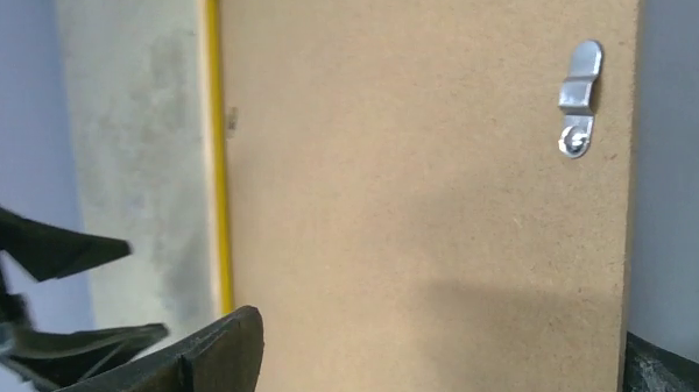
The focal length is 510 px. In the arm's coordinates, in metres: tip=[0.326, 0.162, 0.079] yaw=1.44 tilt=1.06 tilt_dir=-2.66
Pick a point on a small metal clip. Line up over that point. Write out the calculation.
Small metal clip: at (587, 56)
Going straight down, the gripper lands at: (459, 307)
Error right in the image ≈ 0.046 m
Error up in the image ≈ 0.068 m
Image right, in the arm's axes = (cos(yaw), sin(yaw)) = (cos(1.44), sin(1.44)) = (0.130, 0.991)
Image up, in the arm's axes = (-sin(yaw), cos(yaw)) = (-0.991, 0.130)
Move = error right × image right + error up × image up = 0.046 × (0.130, 0.991) + 0.068 × (-0.991, 0.130) = (-0.061, 0.054) m
New position = tip + move = (0.326, 0.162) + (-0.061, 0.054) = (0.265, 0.216) m
Distance to move = √((-0.061)² + 0.054²) = 0.081 m
Lined up before the move (within 0.02 m)? 0.081 ≥ 0.02, so no
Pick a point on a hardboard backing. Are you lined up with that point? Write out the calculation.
Hardboard backing: at (430, 236)
Going straight down, the gripper lands at: (459, 307)
Error right in the image ≈ -0.015 m
Error up in the image ≈ 0.022 m
Image right, in the arm's axes = (cos(yaw), sin(yaw)) = (cos(1.44), sin(1.44)) = (0.130, 0.991)
Image up, in the arm's axes = (-sin(yaw), cos(yaw)) = (-0.991, 0.130)
Move = error right × image right + error up × image up = -0.015 × (0.130, 0.991) + 0.022 × (-0.991, 0.130) = (-0.024, -0.012) m
New position = tip + move = (0.326, 0.162) + (-0.024, -0.012) = (0.302, 0.150) m
Distance to move = √((-0.024)² + (-0.012)²) = 0.027 m
Lined up (within 0.02 m)? 0.027 ≥ 0.02, so no
